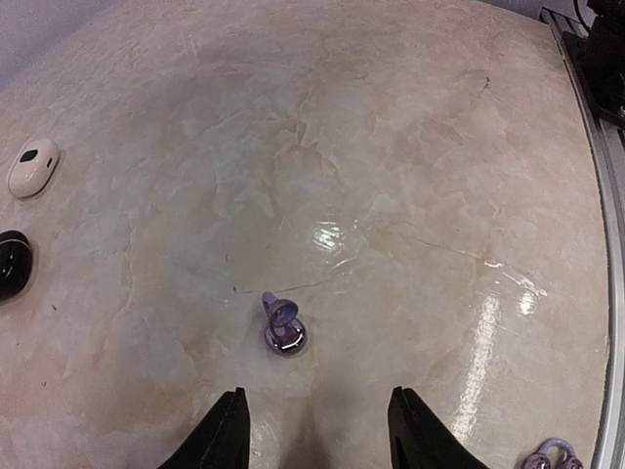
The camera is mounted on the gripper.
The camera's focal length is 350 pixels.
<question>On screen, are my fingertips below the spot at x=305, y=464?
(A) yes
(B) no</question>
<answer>(B)</answer>
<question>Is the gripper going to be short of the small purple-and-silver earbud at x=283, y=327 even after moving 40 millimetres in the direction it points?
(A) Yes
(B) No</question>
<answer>(A)</answer>
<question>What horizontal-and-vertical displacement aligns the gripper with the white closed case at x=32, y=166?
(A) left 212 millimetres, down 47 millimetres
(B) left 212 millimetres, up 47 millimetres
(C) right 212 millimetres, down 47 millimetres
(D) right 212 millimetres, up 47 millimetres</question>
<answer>(B)</answer>
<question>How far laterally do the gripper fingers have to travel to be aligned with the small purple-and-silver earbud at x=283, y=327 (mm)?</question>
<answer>Left 14 millimetres</answer>
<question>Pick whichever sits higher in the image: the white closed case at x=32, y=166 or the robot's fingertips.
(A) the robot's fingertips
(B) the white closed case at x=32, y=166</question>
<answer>(B)</answer>
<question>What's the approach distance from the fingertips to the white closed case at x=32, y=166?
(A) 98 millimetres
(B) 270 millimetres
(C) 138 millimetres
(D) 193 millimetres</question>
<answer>(C)</answer>
